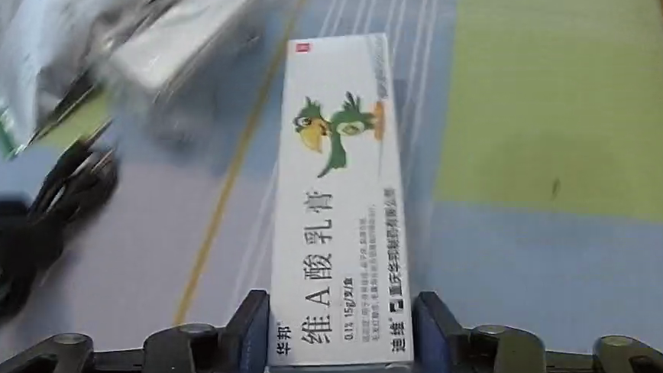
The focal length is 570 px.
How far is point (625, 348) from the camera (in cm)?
8.4
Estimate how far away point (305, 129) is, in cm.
16.8
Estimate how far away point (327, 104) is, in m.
0.173
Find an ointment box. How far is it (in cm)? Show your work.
Pixel: (345, 205)
Edges: (273, 213), (404, 211)
Apparent size = √((404 − 273)² + (213 − 211)²) = 131 px
True size ≈ 3.5 cm
Distance = focal length × true size ÷ apparent size = 570 × 3.5 ÷ 131 = 15.2 cm
